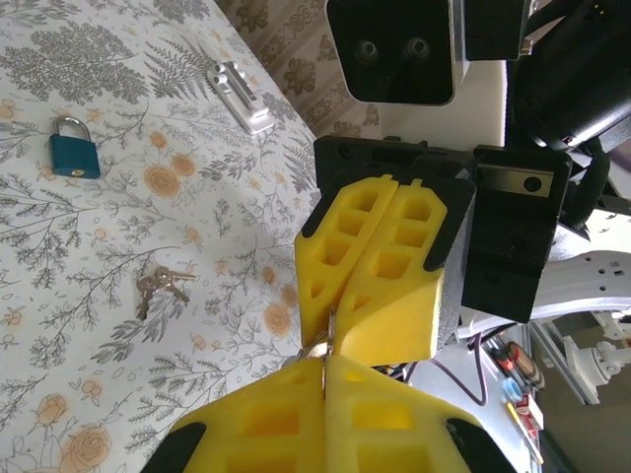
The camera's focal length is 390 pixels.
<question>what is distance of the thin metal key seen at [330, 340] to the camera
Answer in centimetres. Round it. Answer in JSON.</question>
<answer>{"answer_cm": 11}</answer>
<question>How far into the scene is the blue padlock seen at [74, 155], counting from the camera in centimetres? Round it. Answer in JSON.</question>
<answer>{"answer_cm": 34}</answer>
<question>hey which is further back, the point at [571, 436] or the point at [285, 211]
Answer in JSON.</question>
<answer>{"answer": "point at [571, 436]"}</answer>
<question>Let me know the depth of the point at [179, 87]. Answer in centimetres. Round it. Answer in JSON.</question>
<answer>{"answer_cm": 50}</answer>
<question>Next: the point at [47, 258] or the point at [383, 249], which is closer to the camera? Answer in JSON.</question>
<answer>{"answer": "point at [383, 249]"}</answer>
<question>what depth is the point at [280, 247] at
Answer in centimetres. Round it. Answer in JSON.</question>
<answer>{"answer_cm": 51}</answer>
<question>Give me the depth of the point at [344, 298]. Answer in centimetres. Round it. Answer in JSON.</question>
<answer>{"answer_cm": 11}</answer>
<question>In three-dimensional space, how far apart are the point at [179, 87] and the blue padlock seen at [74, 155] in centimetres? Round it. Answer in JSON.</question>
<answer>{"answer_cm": 20}</answer>
